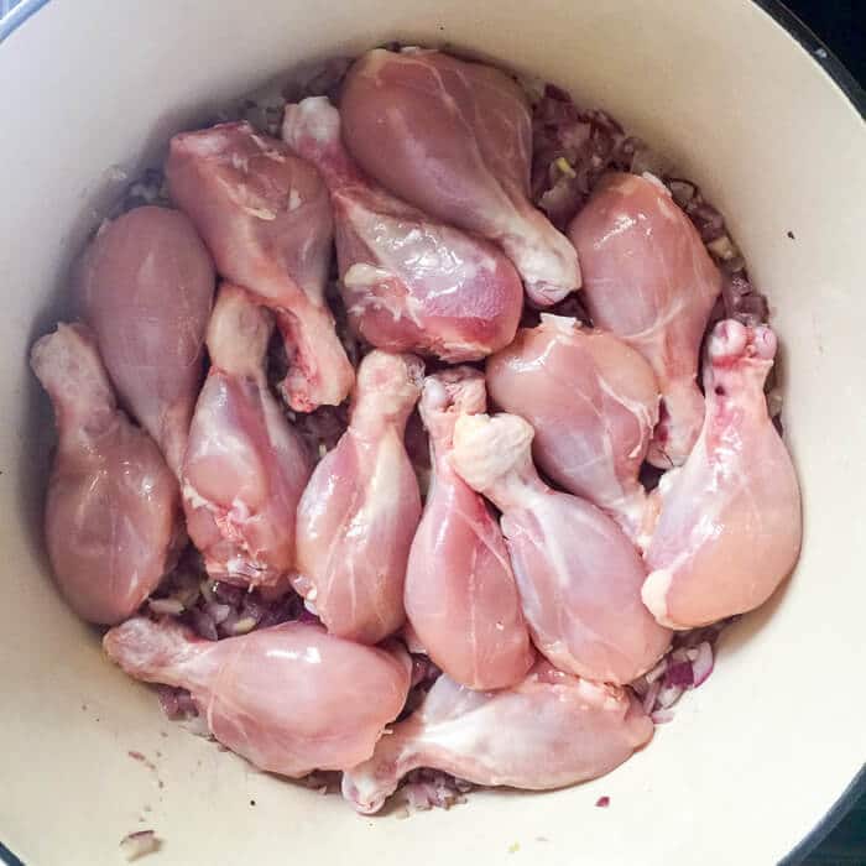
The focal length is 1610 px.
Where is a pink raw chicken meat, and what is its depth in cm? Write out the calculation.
Position in the image: (462, 558)
Endpoints: (442, 372), (479, 687)
Apparent size = √((479 - 442)² + (687 - 372)²) = 317 px
Actual size ≈ 11.0 cm
Distance from the camera = focal length · actual size / apparent size = 1610 · 11.0 / 317 = 55.9 cm
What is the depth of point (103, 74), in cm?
52.2
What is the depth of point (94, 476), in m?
0.561
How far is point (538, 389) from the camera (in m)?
0.563
